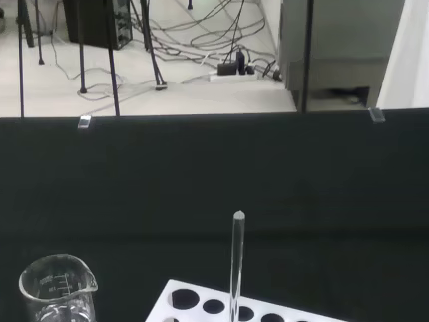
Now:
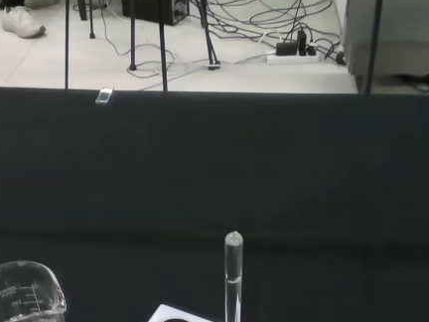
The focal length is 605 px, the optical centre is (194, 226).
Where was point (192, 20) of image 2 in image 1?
[135, 44]
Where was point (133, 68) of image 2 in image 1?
[84, 91]
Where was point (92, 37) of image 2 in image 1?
[41, 63]
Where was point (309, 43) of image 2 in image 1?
[247, 63]
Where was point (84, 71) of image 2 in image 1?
[36, 96]
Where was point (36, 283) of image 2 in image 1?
[68, 272]
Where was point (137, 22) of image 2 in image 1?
[85, 47]
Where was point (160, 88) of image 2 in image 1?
[113, 110]
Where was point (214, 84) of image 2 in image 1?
[164, 104]
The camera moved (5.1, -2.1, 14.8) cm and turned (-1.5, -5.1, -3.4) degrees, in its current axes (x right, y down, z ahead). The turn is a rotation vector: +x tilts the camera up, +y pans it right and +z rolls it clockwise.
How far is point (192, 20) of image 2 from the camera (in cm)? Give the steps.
In image 1: (135, 44)
Lens distortion: small
Corrected for the turn = (135, 44) rotated by (1.5, 5.1, 3.4) degrees = (200, 26)
Shift in x = 200 − 192 = 8 px, too small to triangulate
Estimated depth ≈ 312.9 cm
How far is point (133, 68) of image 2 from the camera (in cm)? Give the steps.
In image 1: (84, 91)
Lens distortion: small
Corrected for the turn = (84, 91) rotated by (1.5, 5.1, 3.4) degrees = (147, 71)
Shift in x = 147 − 133 = 14 px
Pixels from centre = 147 − 194 = -47 px
Depth = (focal length × move right − pixels from centre × move ahead) ÷ shift = (605 × 5.1 − (-47) × 14.8) ÷ 14 = (3085.5 − (-695.6)) ÷ 14 = 3781.1 ÷ 14 = 270.1 cm
